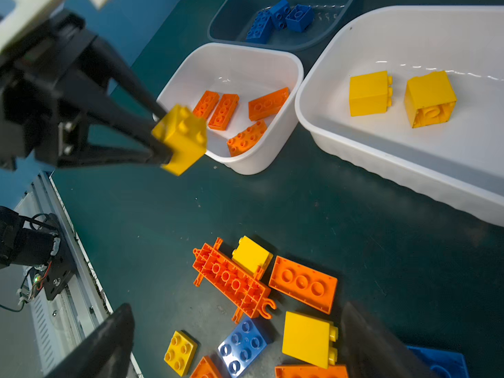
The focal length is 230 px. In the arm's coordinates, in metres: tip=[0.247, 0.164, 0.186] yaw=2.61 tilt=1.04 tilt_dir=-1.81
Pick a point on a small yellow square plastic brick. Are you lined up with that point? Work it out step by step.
Small yellow square plastic brick: at (181, 138)
Spot straight below the gripper: (301, 315)
Offset right in the picture: about -0.041 m
Offset up in the picture: about 0.103 m
Picture right, in the arm's axes = (cos(yaw), sin(yaw)) = (cos(2.61), sin(2.61)) = (-0.862, 0.507)
Picture up, in the arm's axes = (-sin(yaw), cos(yaw)) = (-0.507, -0.862)
Move = offset right * picture right + offset up * picture up = -0.041 * (-0.862, 0.507) + 0.103 * (-0.507, -0.862) = (-0.017, -0.110) m
New position = tip + move = (0.247, 0.164) + (-0.017, -0.110) = (0.230, 0.054) m
Length of the move = sqrt((-0.017)^2 + (-0.110)^2) = 0.111 m
Lined up (within 0.02 m)? 0.111 >= 0.02, so no
